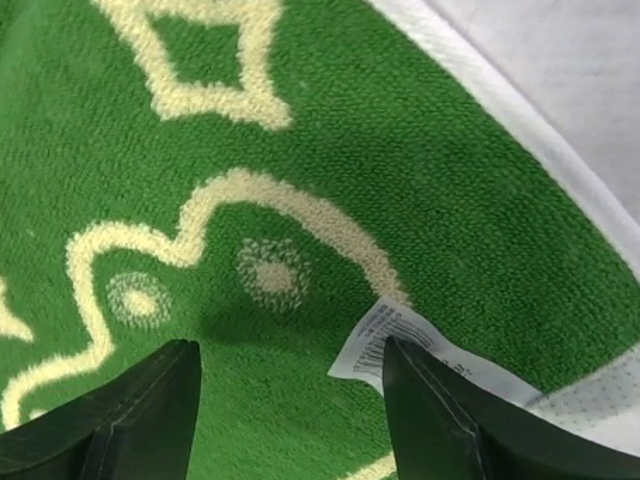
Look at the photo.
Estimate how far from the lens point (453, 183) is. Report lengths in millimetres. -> ~122 mm
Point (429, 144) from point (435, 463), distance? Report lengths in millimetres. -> ~64 mm
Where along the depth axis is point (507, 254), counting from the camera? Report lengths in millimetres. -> ~128 mm
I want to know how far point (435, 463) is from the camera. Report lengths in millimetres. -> ~97 mm
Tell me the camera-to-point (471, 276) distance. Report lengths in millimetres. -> ~133 mm
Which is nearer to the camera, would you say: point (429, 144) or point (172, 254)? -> Point (429, 144)
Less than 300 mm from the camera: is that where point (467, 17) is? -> Yes
